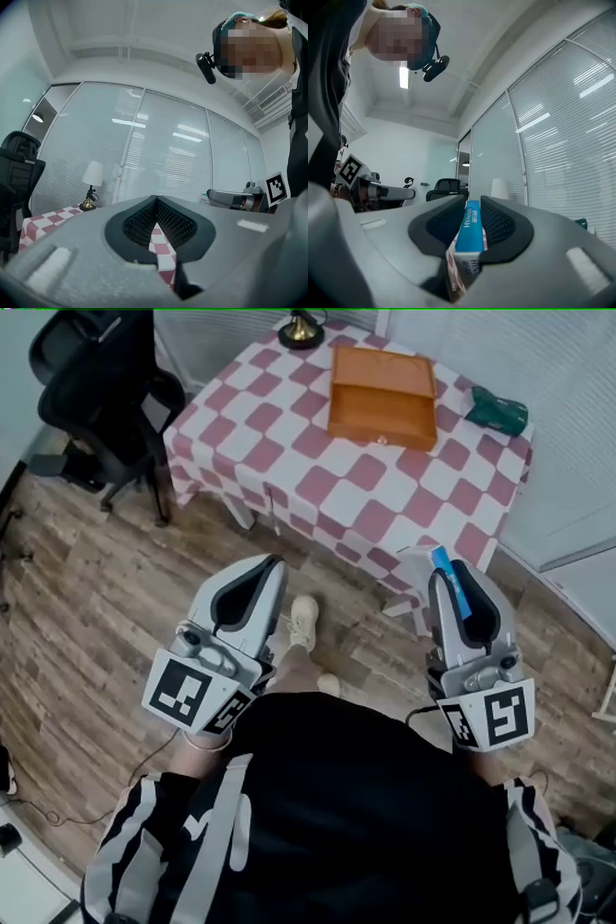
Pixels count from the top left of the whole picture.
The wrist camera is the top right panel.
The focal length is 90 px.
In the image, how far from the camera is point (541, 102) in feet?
1.951

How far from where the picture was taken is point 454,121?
122.14 inches

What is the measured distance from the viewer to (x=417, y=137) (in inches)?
97.91

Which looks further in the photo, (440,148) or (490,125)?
(440,148)

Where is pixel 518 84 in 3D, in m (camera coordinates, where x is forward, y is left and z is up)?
(0.877, -0.734, 0.936)

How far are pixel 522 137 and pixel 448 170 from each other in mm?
2071

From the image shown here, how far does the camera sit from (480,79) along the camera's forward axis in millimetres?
1890

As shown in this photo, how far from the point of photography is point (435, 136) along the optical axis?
2671 mm

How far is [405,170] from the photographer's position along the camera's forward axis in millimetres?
2131

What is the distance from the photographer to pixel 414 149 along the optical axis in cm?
235.7

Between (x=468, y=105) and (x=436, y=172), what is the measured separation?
2.172 meters

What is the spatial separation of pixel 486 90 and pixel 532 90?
123.2 centimetres

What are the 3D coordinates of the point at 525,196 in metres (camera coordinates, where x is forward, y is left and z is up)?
(0.620, -0.530, -0.369)

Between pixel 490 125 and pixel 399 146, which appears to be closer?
pixel 490 125

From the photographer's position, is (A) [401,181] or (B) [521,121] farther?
(A) [401,181]

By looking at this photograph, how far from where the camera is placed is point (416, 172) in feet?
7.241

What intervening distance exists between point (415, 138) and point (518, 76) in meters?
2.684
